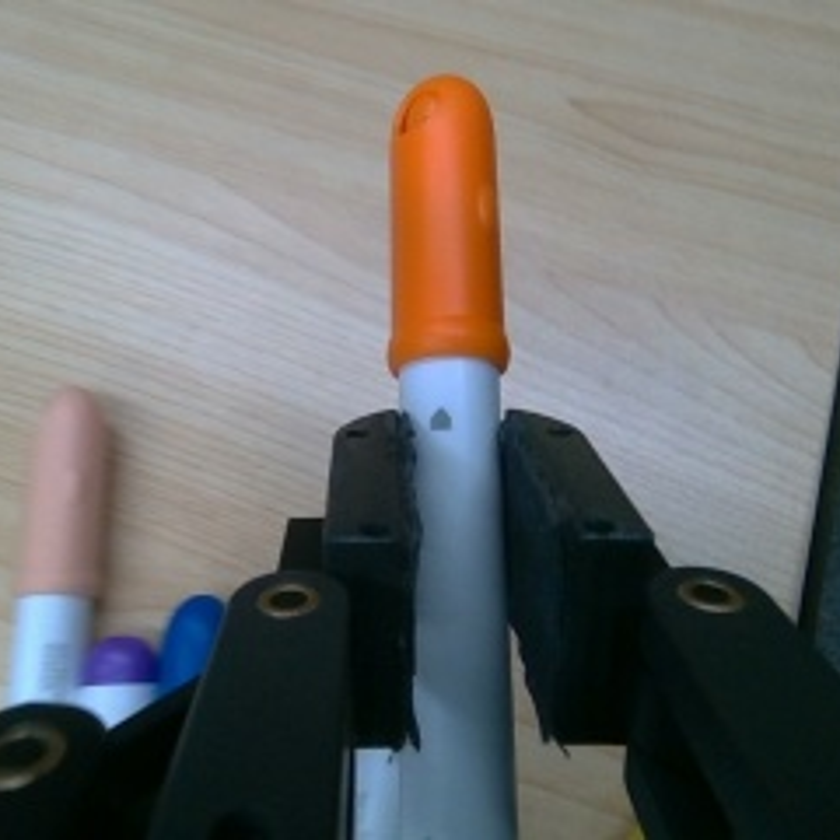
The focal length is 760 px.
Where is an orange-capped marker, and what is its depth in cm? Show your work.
Location: (449, 264)
Opposite edges: (393, 224), (498, 224)
Size in the image = 498 − 393 = 105 px
Physical size ≈ 1.7 cm
Depth = focal length × physical size ÷ size in the image = 760 × 1.7 ÷ 105 = 12.3 cm
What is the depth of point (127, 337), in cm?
19.1
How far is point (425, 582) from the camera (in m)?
0.094
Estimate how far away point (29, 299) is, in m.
0.196
